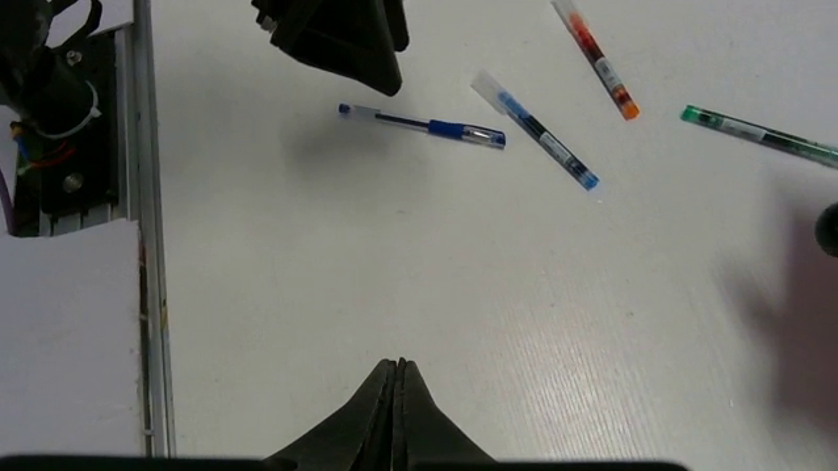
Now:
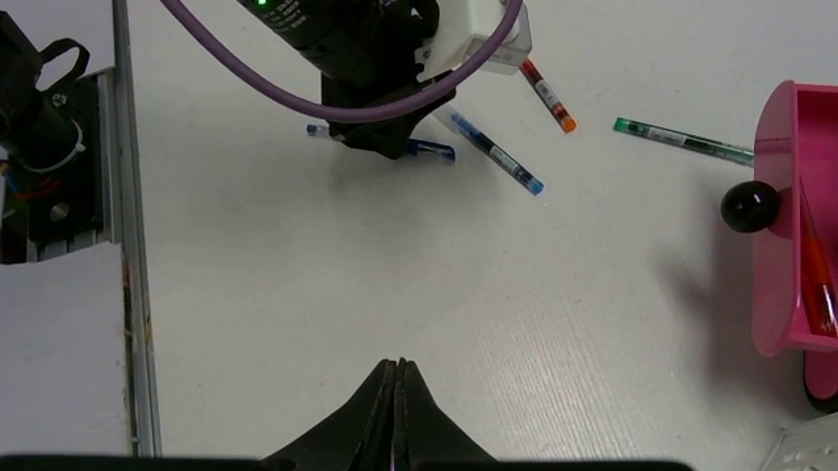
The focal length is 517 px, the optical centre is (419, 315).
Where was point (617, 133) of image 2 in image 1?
[686, 123]
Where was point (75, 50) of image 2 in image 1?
[87, 1]
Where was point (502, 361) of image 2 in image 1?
[543, 375]
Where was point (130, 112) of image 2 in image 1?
[149, 73]
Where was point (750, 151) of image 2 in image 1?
[837, 152]
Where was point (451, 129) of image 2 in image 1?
[498, 109]
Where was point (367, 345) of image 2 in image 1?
[396, 348]
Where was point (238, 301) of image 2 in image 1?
[259, 290]
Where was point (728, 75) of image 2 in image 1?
[821, 59]
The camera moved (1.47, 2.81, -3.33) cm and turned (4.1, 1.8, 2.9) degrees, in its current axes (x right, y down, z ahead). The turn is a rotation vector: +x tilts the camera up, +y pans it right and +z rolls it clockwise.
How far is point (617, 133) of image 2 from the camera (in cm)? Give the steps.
In image 1: (686, 123)
Lens distortion: small
Without the rotation = (686, 123) rotated by (-4.1, -1.8, -2.9) degrees = (651, 154)
Disparity in x = 651 − 617 = 34 px
Pixels from centre = 651 − 419 = 232 px
Depth = (focal length × move right − pixels from centre × move ahead) ÷ disparity = (517 × 1.47 − 232 × (-3.33)) ÷ 34 = (759.99 − (-772.56)) ÷ 34 = 1532.55 ÷ 34 = 45.1 cm
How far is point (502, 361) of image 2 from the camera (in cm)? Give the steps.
In image 1: (543, 375)
Lens distortion: small
Without the rotation = (543, 375) rotated by (-4.1, -1.8, -2.9) degrees = (531, 406)
Disparity in y = 406 − 361 = 45 px
Pixels from centre = 406 − 315 = 91 px
Depth = (focal length × move down − pixels from centre × move ahead) ÷ disparity = (517 × 2.81 − 91 × (-3.33)) ÷ 45 = (1452.77 − (-303.03)) ÷ 45 = 1755.8 ÷ 45 = 39.0 cm
